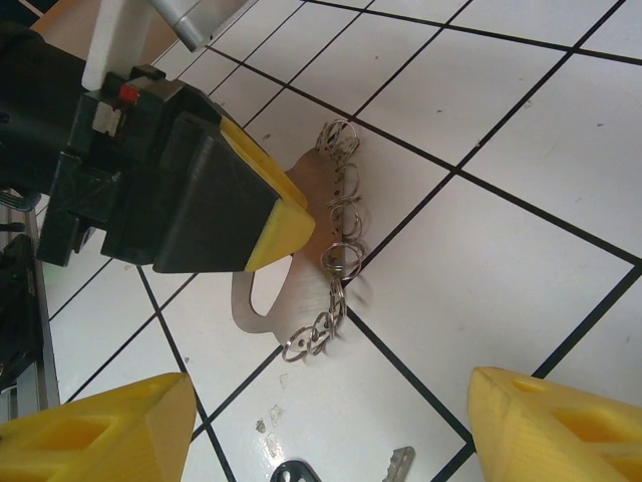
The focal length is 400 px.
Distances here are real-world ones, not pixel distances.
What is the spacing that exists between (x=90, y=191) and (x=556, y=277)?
7.32 inches

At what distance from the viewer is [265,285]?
0.821ft

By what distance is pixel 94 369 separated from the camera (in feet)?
0.945

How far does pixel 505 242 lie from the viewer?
192 millimetres

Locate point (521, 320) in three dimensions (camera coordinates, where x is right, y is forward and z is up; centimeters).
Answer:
(8.7, 17.1, -3.3)

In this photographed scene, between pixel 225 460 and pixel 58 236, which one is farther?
pixel 225 460

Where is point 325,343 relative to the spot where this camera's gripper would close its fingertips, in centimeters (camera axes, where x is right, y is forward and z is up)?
(0.0, 11.7, -1.8)

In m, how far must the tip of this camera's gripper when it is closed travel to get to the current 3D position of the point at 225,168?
0.090

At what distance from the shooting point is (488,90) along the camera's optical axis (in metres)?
0.244

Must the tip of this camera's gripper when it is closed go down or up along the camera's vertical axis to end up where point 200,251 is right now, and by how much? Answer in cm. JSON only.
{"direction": "up", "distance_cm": 3.2}

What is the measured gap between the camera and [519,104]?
0.748 feet

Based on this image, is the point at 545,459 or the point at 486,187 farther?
the point at 486,187

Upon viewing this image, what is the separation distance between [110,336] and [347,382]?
201 mm

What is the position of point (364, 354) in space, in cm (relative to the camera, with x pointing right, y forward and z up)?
(2.2, 19.7, -5.5)

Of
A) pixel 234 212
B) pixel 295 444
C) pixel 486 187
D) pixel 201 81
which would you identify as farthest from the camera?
pixel 201 81

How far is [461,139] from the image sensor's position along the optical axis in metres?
0.235

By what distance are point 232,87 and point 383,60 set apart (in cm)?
17.2

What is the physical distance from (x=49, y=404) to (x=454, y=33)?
40.4cm

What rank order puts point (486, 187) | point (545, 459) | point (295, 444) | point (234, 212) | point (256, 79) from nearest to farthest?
point (545, 459)
point (234, 212)
point (295, 444)
point (486, 187)
point (256, 79)

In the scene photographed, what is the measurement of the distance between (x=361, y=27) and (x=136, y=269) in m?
0.285

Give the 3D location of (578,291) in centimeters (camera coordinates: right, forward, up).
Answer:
(10.9, 16.6, -2.0)

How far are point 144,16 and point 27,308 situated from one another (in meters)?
0.335

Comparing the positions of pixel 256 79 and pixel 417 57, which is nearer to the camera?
pixel 417 57

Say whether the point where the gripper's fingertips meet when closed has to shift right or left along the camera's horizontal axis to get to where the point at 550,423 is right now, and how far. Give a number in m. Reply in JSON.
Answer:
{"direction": "right", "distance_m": 0.036}

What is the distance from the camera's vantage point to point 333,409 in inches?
7.49

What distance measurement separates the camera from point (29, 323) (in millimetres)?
344

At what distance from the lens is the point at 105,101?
0.122m
